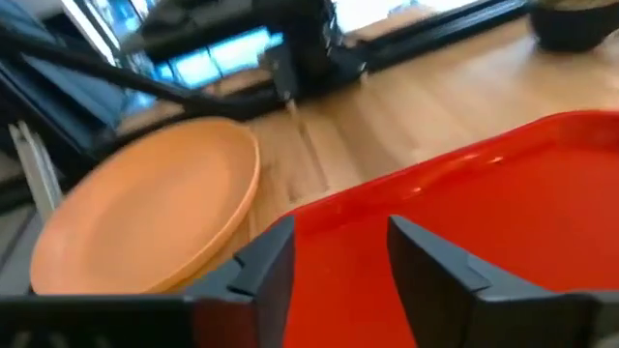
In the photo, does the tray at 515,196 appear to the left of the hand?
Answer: Nope.
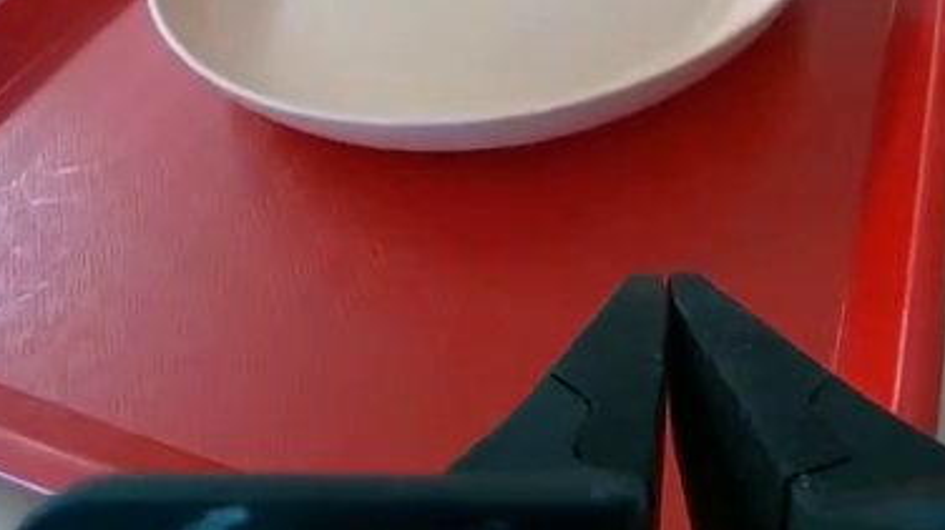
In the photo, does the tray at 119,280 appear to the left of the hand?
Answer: Yep.
